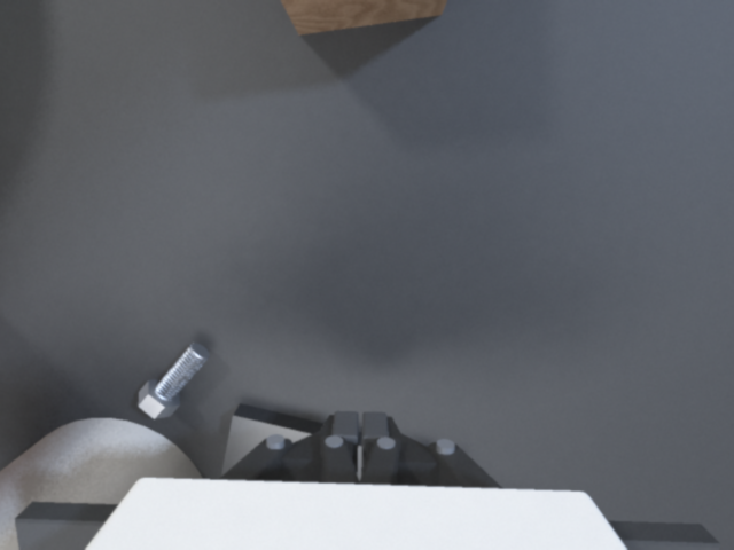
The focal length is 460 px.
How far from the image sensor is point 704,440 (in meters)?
0.17

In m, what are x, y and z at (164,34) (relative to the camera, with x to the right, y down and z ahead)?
(-0.065, -0.077, 0.147)

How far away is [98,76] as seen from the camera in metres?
0.15

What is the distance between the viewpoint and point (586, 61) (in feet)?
0.48

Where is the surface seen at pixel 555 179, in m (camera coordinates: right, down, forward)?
(0.061, -0.031, 0.154)

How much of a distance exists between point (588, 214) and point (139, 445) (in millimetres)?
176

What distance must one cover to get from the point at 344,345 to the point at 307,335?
0.01 m

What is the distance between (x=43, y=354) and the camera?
0.558 feet

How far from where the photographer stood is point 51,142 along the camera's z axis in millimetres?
154

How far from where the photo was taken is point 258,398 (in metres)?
0.17

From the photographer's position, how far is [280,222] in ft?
0.52

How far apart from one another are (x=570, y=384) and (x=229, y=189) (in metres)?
0.14

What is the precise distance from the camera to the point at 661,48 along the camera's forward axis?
14.6 centimetres

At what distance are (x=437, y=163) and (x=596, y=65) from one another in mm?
56

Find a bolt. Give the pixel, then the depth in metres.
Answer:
(166, 390), 0.161 metres
